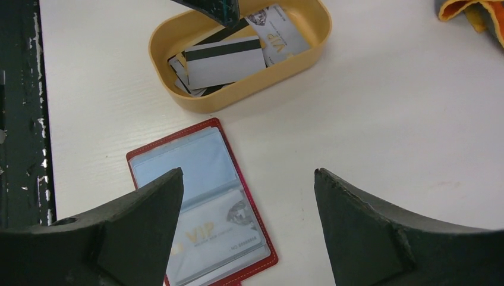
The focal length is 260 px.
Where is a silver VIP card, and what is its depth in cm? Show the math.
Pixel: (217, 233)
Opposite edges: (192, 208), (220, 265)
Size in pixels = sqrt((220 - 192)^2 + (265 - 208)^2) = 64 px
Real size ≈ 5.8 cm
Depth = focal length * real size / size in pixels = 260 * 5.8 / 64 = 23.6 cm
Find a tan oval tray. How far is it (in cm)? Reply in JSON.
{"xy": [184, 28], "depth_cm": 28.4}
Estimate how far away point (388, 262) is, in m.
0.07
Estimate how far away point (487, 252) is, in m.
0.04
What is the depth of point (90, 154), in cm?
26.9
